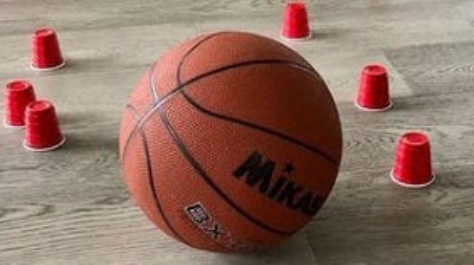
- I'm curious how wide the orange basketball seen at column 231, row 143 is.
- 0.2 meters
